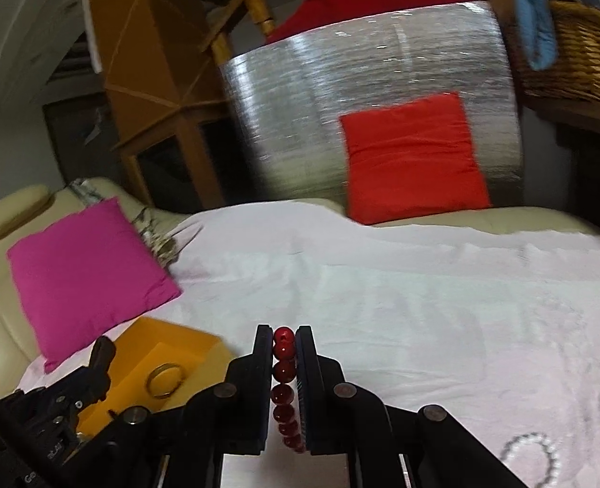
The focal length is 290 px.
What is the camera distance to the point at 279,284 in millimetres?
530

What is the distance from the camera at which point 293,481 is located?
0.191 m

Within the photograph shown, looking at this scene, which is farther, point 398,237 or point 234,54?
point 234,54

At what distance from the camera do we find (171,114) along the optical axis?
2.835ft

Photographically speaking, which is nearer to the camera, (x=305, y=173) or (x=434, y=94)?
(x=434, y=94)

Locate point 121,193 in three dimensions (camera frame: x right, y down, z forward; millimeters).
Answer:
(-709, -209, 999)

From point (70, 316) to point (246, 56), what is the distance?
3.302 feet

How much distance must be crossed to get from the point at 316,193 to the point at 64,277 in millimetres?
885

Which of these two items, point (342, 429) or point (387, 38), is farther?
point (387, 38)

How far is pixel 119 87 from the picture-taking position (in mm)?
886

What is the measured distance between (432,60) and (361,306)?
810 mm

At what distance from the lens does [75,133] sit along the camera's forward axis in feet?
10.533

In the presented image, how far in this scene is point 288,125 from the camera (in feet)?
3.298

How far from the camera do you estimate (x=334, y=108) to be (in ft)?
3.022

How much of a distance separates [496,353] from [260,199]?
106.0cm

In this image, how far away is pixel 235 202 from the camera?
1.083m

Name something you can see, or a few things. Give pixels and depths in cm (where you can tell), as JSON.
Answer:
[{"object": "orange box", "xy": [175, 341], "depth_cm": 38.5}, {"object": "dark red bead bracelet", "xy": [283, 369]}]

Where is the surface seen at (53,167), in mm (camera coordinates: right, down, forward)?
(-3476, -1149, 2950)
